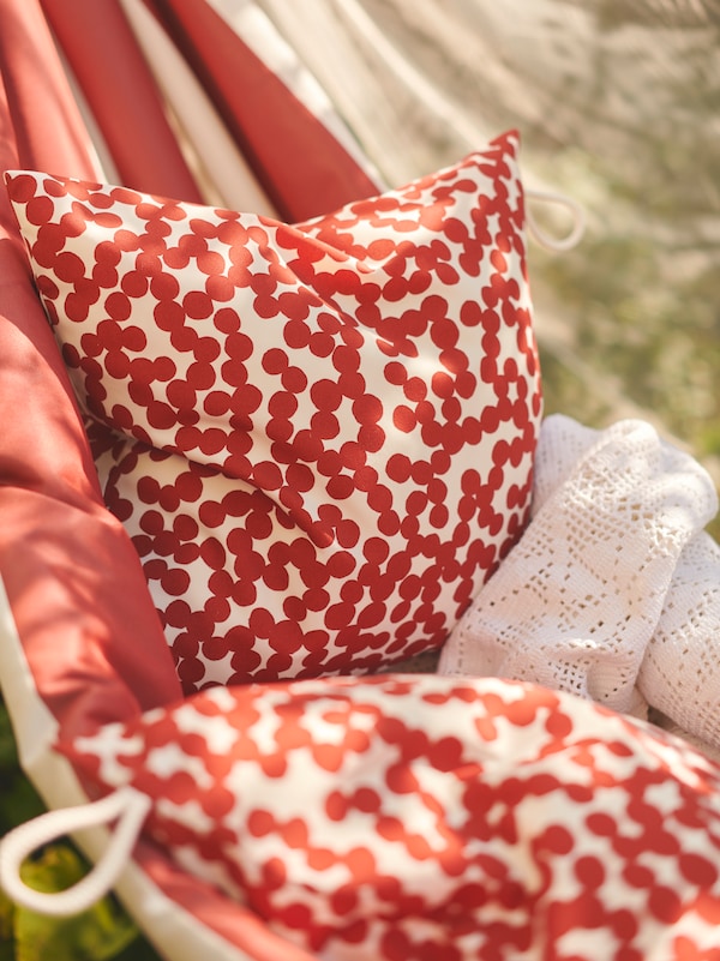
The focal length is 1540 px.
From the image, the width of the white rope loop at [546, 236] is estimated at five centimetres.
